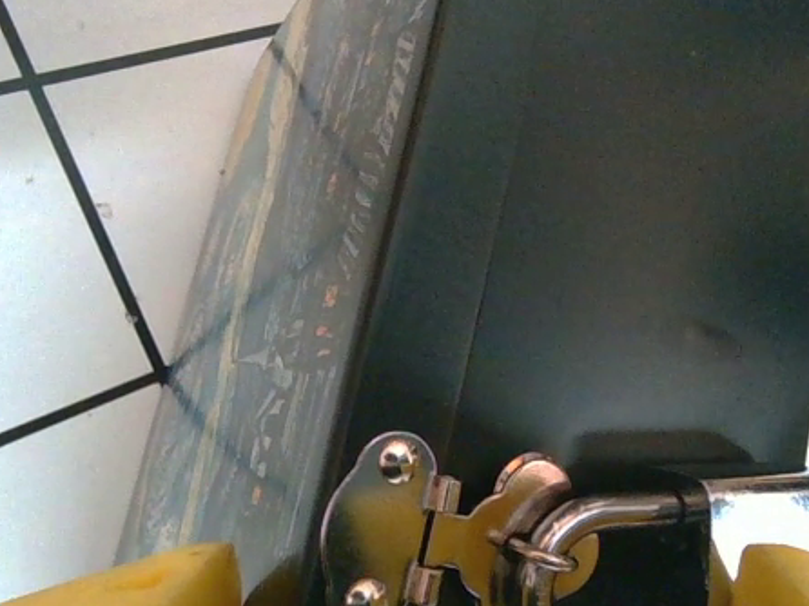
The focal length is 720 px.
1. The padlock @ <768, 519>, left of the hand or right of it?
right
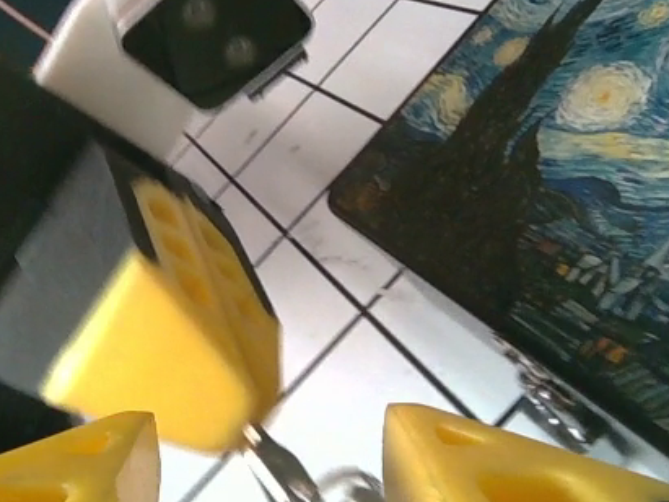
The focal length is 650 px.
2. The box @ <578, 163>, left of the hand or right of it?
right
